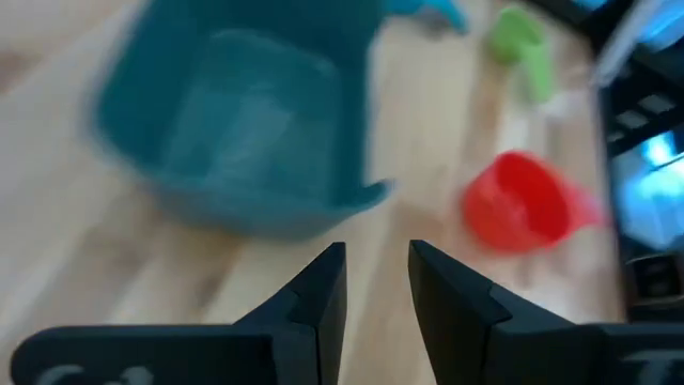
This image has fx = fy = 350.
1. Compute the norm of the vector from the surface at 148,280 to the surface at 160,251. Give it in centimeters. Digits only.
1.8
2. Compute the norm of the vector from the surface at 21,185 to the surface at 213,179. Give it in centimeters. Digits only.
10.1
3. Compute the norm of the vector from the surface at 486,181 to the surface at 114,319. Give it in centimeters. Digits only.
26.9
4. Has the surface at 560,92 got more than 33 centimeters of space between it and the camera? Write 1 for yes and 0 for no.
1
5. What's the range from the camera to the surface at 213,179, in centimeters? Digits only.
23.0
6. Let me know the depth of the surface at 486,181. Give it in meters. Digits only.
0.283
